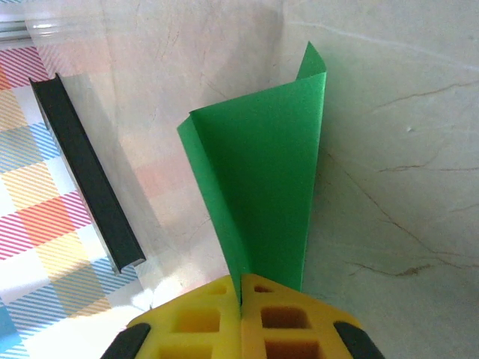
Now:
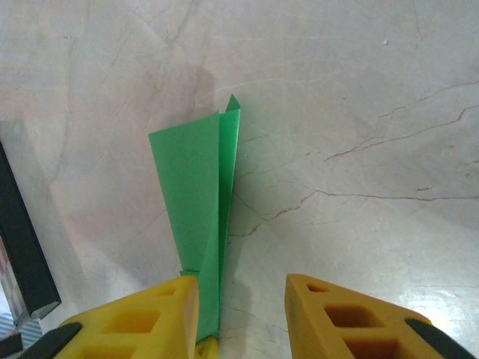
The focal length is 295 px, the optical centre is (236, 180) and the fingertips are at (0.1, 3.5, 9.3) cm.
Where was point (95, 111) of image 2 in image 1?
[137, 57]
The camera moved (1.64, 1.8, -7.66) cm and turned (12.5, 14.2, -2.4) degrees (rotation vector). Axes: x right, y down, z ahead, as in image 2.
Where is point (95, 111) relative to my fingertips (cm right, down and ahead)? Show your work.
Match in image 1: (137, 57)
Lens distortion: small
Without the rotation = (137, 57) rotated by (-12.5, -14.2, 2.4) degrees = (61, 112)
Shift in x = 61 - 95 = -34 px
Pixels from centre = 61 - 236 = -175 px
Depth = (focal length × move right - pixels from centre × move ahead) / shift = (295 × 1.64 - (-175) × (-7.66)) / (-34) = (483.8 - 1340.5) / (-34) = -856.7 / (-34) = 25.2 cm
Right of the camera = (x - centre x) × depth / focal length = (95 - 236) × 25.2 / 295 = -12.0 cm
Down from the camera = (y - centre y) × depth / focal length = (111 - 180) × 25.2 / 295 = -5.9 cm
From the fingertips = (right, down, depth) - fingertips = (-12.0, -5.9, 25.2) - (0.1, 3.5, 9.3) = (-12.1, -9.4, 15.9) cm
Would closing now pinch that exact spot? no
